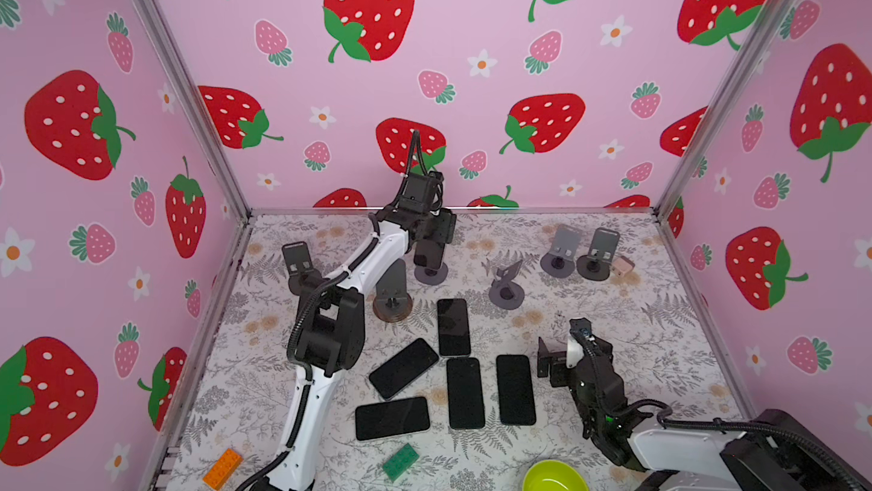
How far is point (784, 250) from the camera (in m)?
0.844
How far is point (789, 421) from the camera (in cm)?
48.1
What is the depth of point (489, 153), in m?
1.135
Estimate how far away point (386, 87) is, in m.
0.986
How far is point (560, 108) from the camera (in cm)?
104.4
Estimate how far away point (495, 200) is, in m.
1.246
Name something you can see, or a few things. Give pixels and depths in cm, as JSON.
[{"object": "grey round right phone stand", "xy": [559, 261], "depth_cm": 110.4}, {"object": "black phone on right stand", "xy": [515, 398], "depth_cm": 89.4}, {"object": "black phone wooden stand", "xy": [417, 357], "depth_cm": 95.2}, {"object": "black phone lying flat", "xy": [466, 411], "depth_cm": 88.1}, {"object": "green lego brick", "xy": [404, 459], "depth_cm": 81.0}, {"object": "orange brick", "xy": [223, 468], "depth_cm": 80.0}]
